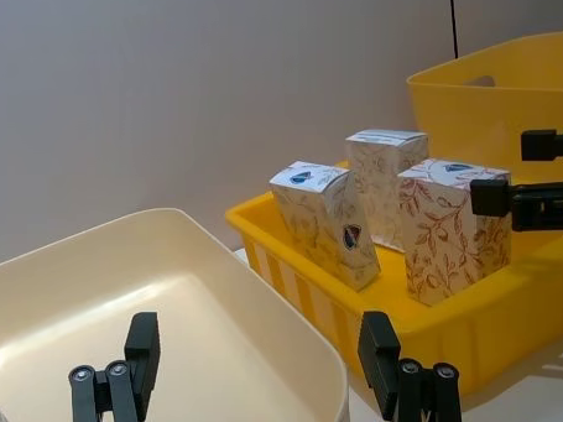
**Question:** 75 cm — is pixel (125, 244) closer than that to the camera?
**Answer:** yep

**Question:** Estimate the real-world distance between pixel (240, 418) and pixel (389, 285). Tell me briefly.
**Answer:** approx 16.4 cm

**Question:** When you look at this photo, can you tell me which of the two, pixel (240, 418) or pixel (281, 266), is positioned farther away from the camera that took it? Answer in a sentence.
**Answer:** Pixel (281, 266) is the more distant one.

**Question:** Camera-to-pixel (120, 154) range? Tell me briefly.
**Answer:** Somewhere near 45.0 cm.

**Question:** Along the viewing direction, how far away is pixel (105, 203)? Answer in a sentence.
**Answer:** It's 45.5 cm away.

**Question:** Is pixel (137, 417) or is pixel (389, 285) the farther one from the camera? Tell me briefly.
**Answer:** Pixel (389, 285), I'd say.

